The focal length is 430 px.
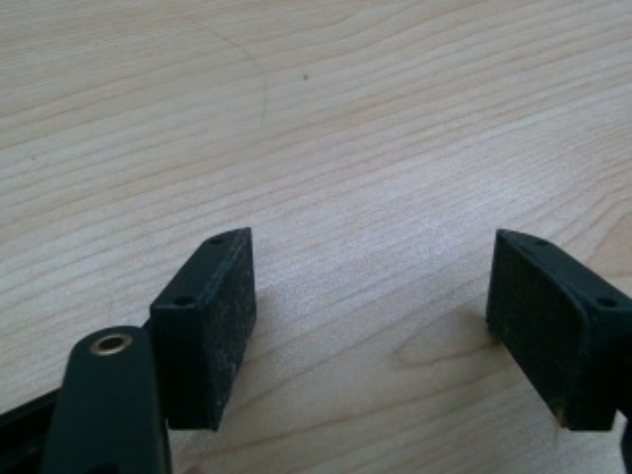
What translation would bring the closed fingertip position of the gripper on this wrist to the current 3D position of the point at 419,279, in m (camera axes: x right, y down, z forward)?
(0.022, 0.007, 0.031)

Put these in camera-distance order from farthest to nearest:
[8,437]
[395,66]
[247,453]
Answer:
[395,66]
[247,453]
[8,437]

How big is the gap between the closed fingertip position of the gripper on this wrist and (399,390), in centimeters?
4.2

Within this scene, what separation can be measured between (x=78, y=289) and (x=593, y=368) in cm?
14.1

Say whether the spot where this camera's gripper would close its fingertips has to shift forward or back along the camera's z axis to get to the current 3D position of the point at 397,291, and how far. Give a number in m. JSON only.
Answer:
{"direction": "forward", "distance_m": 0.029}

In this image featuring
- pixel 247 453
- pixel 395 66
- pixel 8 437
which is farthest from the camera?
pixel 395 66

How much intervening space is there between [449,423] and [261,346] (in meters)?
0.060

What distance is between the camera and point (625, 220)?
15.4cm

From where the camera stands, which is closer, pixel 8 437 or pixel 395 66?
pixel 8 437

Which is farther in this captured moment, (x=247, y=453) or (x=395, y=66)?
(x=395, y=66)

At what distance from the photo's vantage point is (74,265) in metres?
0.142

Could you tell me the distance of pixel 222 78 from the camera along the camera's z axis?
0.182 m

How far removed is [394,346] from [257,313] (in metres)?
0.044

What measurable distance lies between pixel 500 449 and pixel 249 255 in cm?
9.0

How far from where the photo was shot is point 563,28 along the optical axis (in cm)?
19.7

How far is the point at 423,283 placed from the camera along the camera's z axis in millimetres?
144

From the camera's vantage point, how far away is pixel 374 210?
15.6 centimetres

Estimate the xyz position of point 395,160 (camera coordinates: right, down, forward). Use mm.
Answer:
(31, -29, 165)

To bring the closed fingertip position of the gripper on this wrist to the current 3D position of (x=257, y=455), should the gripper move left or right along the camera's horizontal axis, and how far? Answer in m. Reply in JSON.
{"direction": "left", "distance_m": 0.029}

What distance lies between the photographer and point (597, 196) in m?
0.158

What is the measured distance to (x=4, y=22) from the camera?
18.9cm

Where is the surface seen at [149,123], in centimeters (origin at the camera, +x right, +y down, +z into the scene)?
(-6.5, -4.4, 16.8)

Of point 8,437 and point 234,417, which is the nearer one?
point 8,437

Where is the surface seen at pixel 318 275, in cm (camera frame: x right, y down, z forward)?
(0.1, 1.3, 14.3)

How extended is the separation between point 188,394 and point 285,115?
126 mm

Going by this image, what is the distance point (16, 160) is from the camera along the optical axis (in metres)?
0.157
